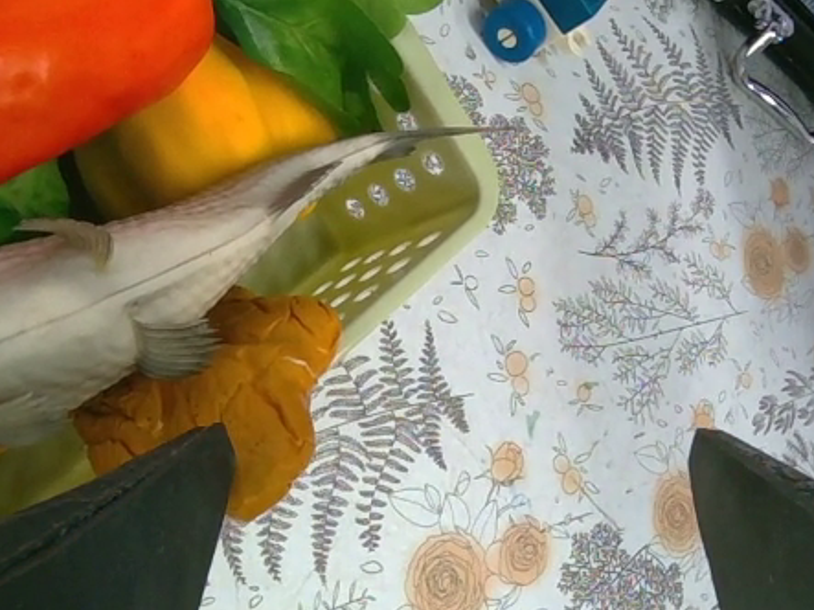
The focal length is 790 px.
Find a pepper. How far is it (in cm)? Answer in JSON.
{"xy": [232, 118], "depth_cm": 20.6}
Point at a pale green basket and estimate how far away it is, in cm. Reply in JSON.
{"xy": [390, 226], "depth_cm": 27.8}
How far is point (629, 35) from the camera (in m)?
0.432
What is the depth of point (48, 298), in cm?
14.3
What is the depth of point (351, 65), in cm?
24.0
